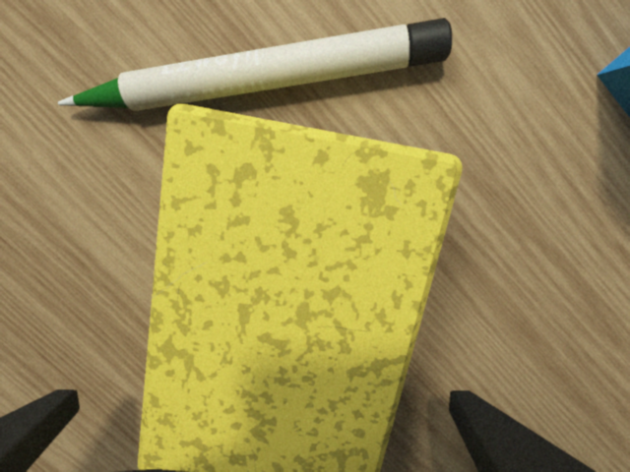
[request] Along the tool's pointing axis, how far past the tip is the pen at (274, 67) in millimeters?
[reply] Approx. 18mm
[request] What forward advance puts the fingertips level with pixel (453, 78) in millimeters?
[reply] Approx. 26mm
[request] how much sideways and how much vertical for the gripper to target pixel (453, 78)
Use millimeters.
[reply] Right 55mm, then up 90mm
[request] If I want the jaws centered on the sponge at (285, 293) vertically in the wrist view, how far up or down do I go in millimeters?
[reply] Up 34mm
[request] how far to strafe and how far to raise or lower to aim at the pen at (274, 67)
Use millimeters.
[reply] Right 3mm, then up 91mm
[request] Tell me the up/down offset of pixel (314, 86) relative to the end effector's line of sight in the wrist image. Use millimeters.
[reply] Up 88mm
